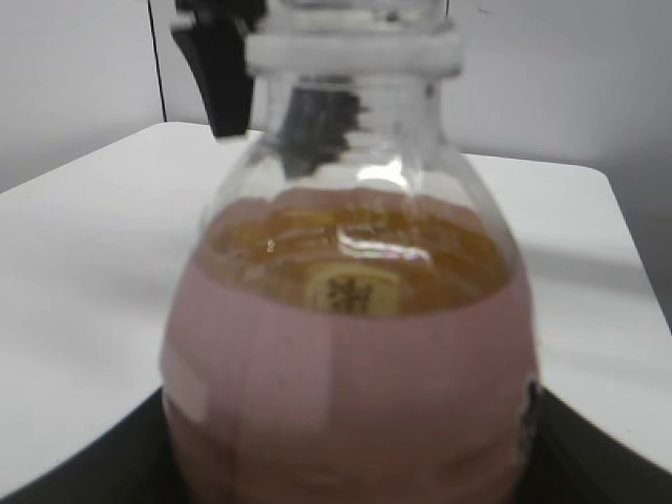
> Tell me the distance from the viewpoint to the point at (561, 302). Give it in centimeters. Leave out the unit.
34.5
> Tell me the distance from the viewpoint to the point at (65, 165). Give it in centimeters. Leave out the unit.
55.4
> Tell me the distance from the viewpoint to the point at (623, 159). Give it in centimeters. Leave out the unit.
57.7
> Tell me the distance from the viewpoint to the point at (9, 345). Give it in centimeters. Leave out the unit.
28.7
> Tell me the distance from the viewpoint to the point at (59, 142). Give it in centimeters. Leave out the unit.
59.9
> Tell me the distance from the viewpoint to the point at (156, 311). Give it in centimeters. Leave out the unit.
32.2
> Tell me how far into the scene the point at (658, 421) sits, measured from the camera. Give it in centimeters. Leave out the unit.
25.3
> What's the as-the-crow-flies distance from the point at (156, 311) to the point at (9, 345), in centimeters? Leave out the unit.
7.8
